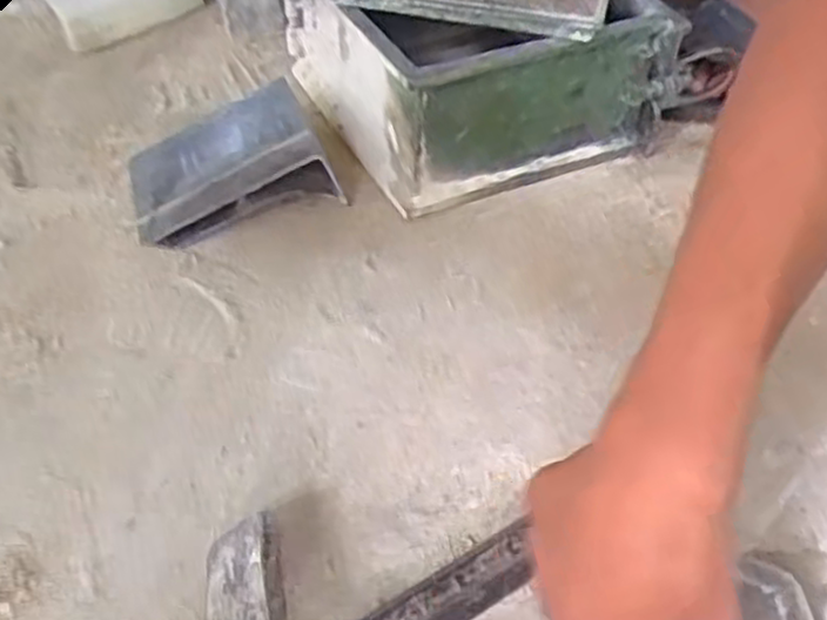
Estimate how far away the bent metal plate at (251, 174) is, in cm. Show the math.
Opposite edges: (131, 196), (324, 145)
True span ~ 14.6 cm
Span in the image = sqrt((324 - 131)**2 + (196 - 145)**2) = 200 px
Focal length ~ 870 px
Depth = focal length * true span / span in the image = 870 * 14.6 / 200 = 63.5 cm
